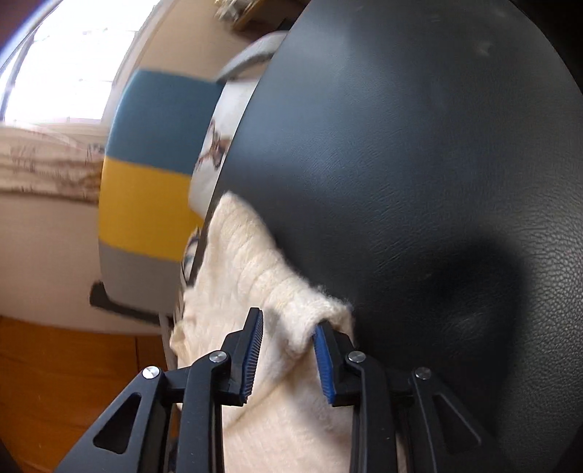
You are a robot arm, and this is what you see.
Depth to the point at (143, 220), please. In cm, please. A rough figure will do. 78 cm
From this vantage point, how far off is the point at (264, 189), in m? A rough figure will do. 0.20 m
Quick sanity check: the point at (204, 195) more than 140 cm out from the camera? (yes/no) no
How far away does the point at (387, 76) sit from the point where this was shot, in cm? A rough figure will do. 10 cm
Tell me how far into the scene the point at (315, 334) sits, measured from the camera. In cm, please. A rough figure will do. 10 cm
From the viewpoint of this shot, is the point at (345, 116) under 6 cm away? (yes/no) no
